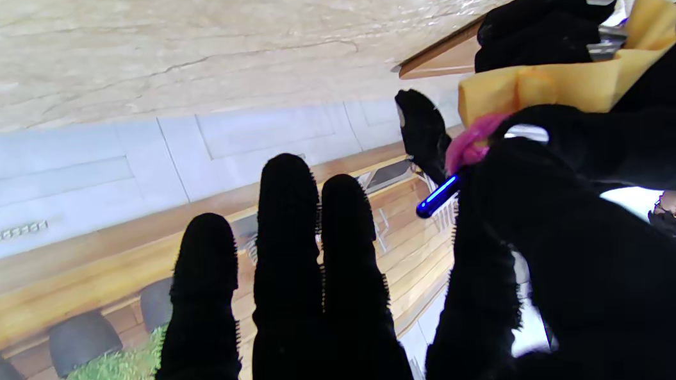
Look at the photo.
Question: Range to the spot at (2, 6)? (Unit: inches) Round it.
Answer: 7 inches

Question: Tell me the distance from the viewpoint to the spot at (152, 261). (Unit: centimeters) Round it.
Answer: 43 centimeters

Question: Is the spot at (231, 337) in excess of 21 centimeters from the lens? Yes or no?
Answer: No

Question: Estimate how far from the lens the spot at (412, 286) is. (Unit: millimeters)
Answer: 688 millimeters

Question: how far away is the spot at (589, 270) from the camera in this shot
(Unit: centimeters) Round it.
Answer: 6 centimeters

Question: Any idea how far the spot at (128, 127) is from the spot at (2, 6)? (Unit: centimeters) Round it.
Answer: 28 centimeters

